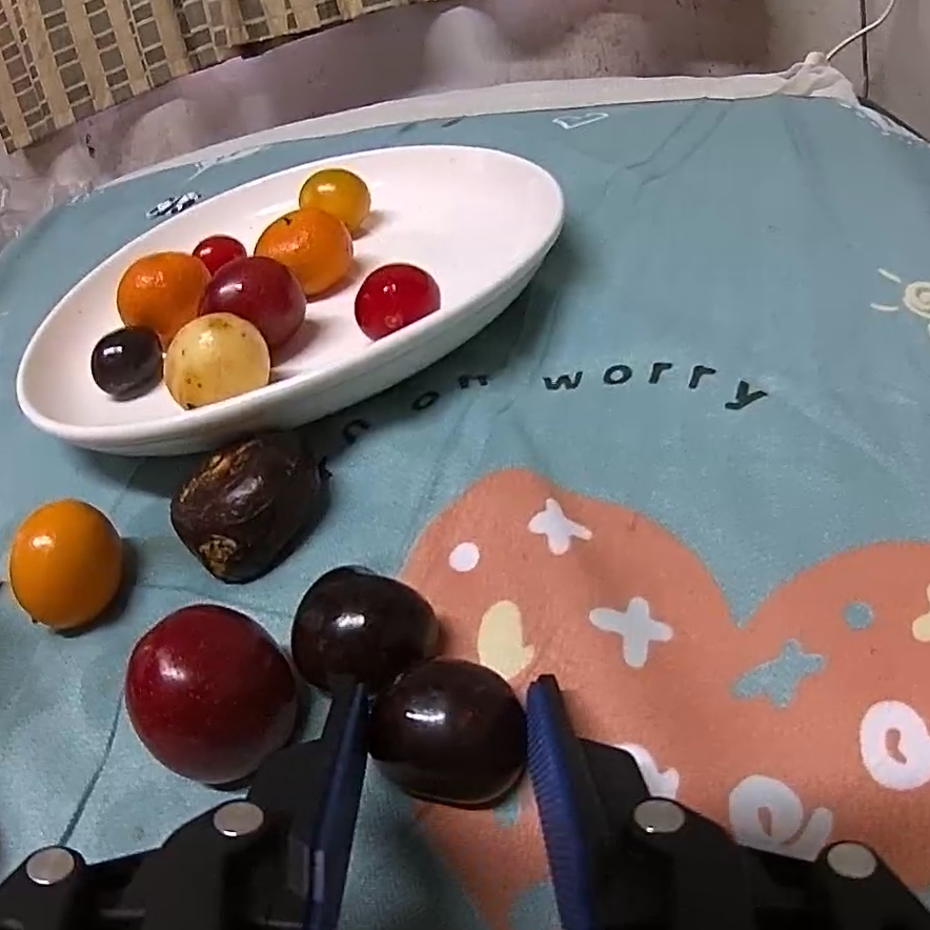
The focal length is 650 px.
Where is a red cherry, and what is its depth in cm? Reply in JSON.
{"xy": [398, 294], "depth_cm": 20.8}
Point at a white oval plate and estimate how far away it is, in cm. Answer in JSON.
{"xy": [480, 218], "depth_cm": 28.1}
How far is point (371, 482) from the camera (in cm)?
18.7
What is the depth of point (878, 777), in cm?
9.9
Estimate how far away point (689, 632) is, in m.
0.134
